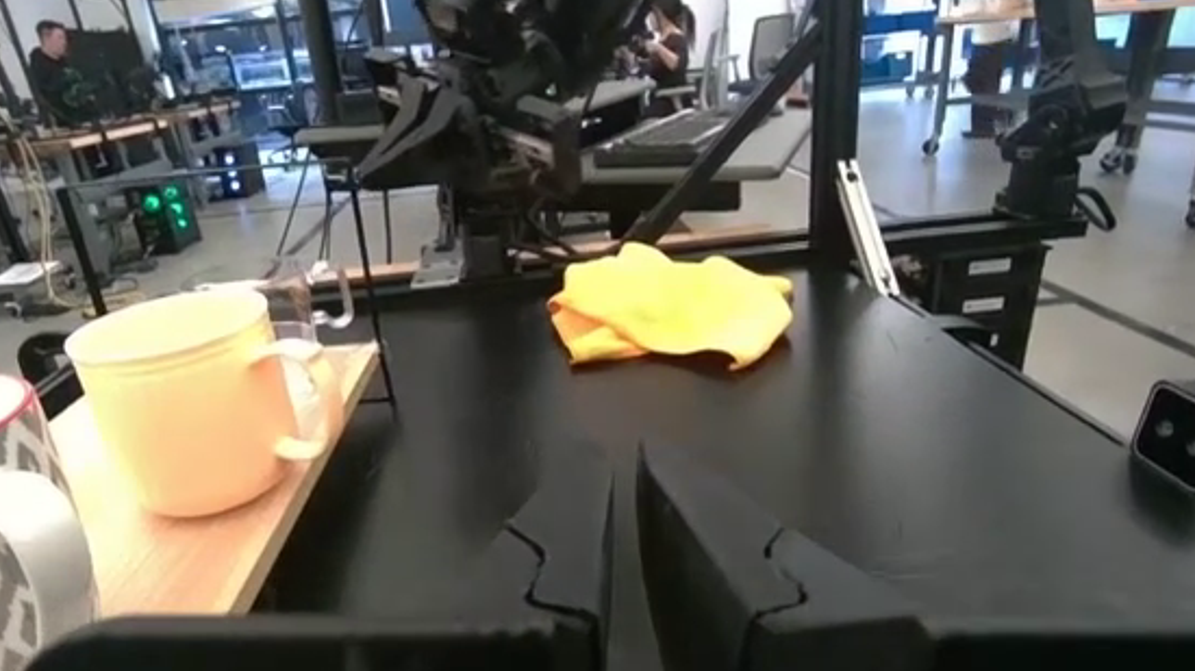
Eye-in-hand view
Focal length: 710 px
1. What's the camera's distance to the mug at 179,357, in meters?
I'd say 0.290 m.
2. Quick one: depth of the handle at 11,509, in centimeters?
18.5 cm or so.
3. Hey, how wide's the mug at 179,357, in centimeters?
Close to 10.4 cm.
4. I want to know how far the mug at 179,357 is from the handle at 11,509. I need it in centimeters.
Approximately 11.3 cm.
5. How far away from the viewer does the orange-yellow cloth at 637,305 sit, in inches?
22.0 in or so.
